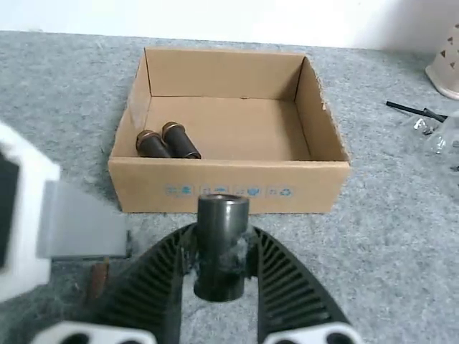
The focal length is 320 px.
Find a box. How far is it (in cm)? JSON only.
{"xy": [251, 107], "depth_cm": 32.4}
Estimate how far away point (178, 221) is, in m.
0.226
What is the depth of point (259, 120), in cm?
31.2
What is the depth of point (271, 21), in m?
0.410
